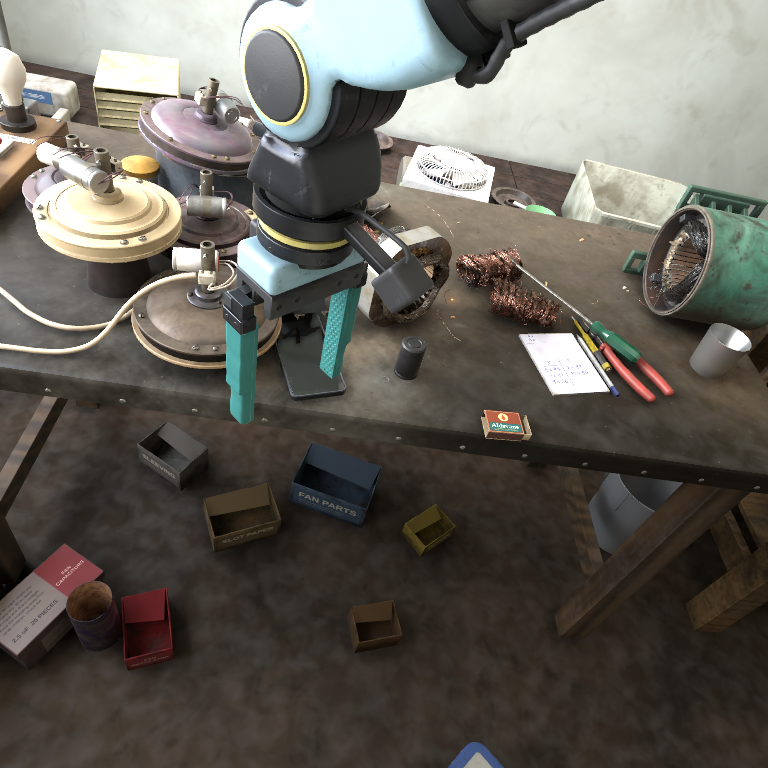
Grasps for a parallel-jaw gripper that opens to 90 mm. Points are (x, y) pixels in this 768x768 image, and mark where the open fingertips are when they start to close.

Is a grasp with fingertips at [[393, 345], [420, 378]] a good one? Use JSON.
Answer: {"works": true}

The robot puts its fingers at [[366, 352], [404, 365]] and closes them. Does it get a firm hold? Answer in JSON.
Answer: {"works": false, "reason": "finger_hits_object"}

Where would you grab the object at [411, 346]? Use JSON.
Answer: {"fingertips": [[390, 354], [428, 366]]}

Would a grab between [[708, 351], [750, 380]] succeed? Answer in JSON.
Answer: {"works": false, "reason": "finger_hits_object"}

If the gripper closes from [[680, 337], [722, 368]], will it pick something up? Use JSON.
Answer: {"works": false, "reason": "slips"}

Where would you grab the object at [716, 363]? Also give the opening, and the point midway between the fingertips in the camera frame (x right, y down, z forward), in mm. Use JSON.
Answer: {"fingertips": [[693, 345], [734, 370]], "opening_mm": 72, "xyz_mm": [534, -42, 948]}

